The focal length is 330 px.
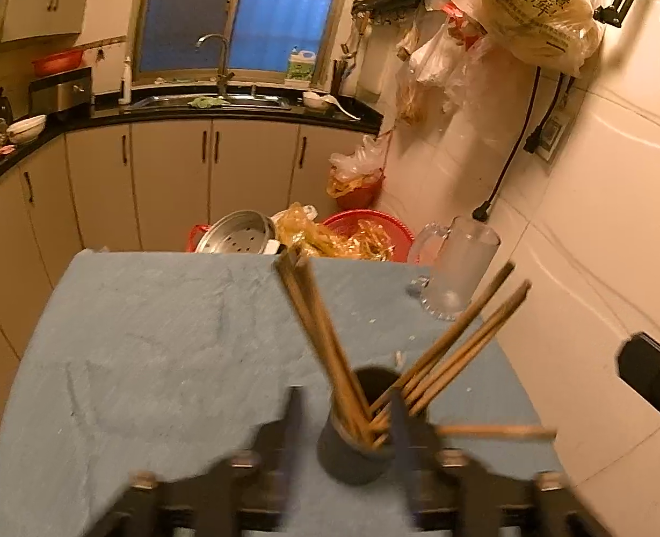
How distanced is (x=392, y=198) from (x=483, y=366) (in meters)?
0.88

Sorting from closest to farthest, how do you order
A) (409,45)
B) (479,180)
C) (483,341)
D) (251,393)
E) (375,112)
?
(483,341), (251,393), (479,180), (409,45), (375,112)

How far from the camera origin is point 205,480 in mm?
67

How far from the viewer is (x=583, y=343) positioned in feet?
1.36

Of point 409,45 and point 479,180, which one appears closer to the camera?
point 479,180

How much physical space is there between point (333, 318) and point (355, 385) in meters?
0.21

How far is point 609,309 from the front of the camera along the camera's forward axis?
1.222 feet

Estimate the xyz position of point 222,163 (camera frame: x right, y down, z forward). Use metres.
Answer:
(-0.464, -0.464, 1.327)

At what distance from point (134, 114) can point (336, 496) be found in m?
1.47

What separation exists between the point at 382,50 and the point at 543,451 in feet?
5.24

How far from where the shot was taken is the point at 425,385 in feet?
0.81

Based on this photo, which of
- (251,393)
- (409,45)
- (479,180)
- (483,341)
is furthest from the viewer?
(409,45)

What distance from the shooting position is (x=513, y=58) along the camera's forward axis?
488 mm

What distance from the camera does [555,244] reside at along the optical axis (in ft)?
1.63

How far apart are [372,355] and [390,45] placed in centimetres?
138.1

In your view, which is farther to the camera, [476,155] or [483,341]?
[476,155]

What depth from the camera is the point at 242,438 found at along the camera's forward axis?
11.30 inches

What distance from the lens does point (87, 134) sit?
1.07 metres

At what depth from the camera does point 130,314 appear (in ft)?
1.24

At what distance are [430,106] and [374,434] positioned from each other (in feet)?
3.30

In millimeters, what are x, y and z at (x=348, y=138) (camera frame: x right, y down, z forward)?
(74, -564, 1354)

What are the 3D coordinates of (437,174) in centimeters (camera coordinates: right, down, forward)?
(31.1, -28.2, 90.7)

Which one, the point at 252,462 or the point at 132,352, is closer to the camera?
the point at 252,462
